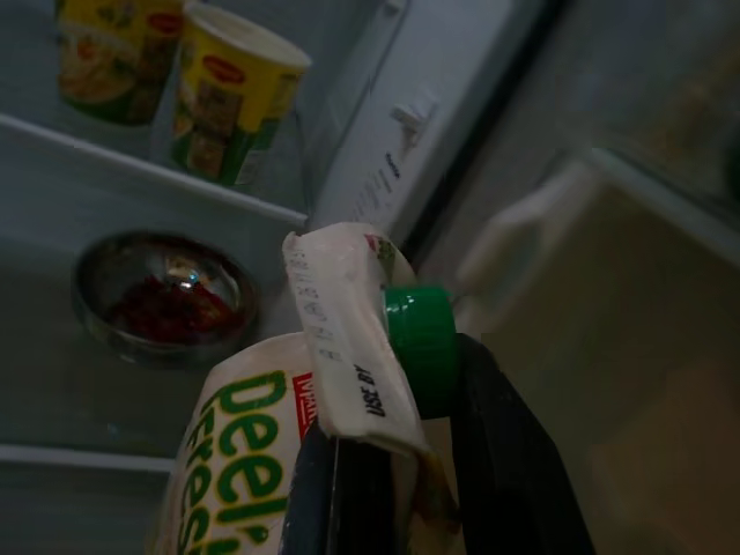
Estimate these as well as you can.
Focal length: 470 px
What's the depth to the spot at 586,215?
~5.4 in
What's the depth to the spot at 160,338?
~17.5 in
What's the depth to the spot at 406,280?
~4.6 in
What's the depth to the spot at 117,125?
~13.8 in
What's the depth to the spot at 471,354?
~3.4 in
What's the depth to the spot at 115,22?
~12.1 in
